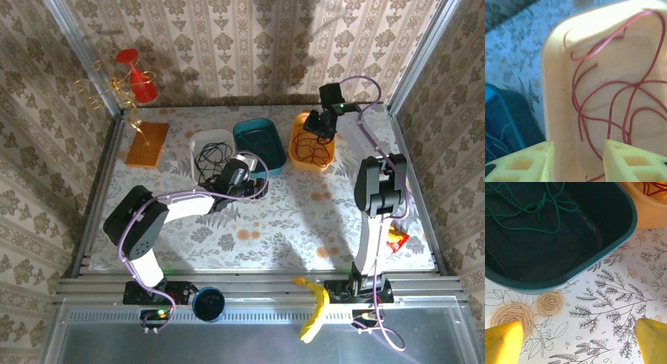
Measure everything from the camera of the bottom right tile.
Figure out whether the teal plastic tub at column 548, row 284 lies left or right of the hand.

Left, no doubt.

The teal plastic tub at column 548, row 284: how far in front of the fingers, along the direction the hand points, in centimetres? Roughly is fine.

Around 2 centimetres to go.

